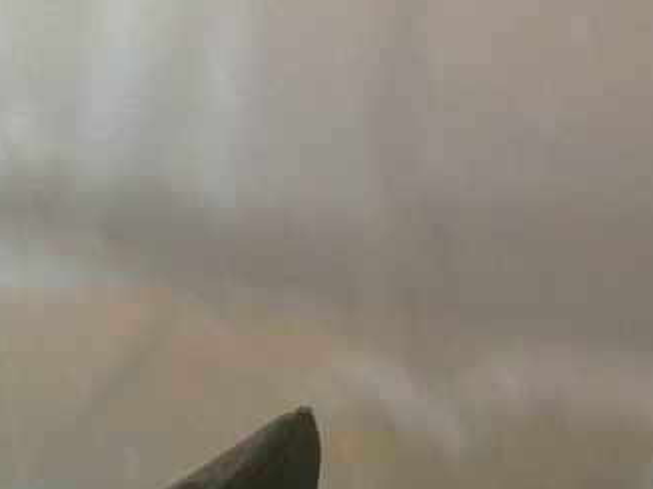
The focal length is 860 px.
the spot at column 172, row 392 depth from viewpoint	13.2 inches
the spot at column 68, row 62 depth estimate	13.4 inches
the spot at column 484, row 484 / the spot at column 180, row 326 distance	4.9 inches
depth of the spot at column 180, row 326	13.0 inches
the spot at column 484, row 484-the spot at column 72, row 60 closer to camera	The spot at column 484, row 484
